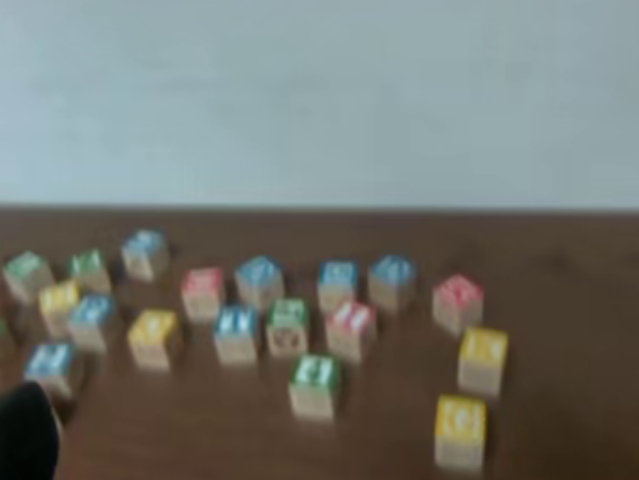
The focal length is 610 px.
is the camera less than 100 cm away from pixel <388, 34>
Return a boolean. True
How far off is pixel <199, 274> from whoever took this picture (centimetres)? 53.6 cm.
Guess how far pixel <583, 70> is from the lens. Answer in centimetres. 53.7 cm.
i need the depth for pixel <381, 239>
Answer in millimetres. 611 mm.
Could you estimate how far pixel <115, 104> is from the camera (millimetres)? 629 mm.
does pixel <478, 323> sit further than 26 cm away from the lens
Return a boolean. True
